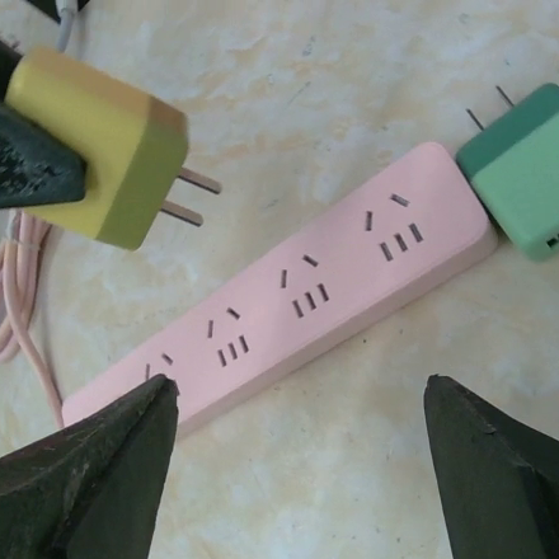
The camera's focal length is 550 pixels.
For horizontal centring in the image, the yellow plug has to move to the right.
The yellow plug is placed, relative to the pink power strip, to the left in this shot.
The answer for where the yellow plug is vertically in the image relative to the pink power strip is up.
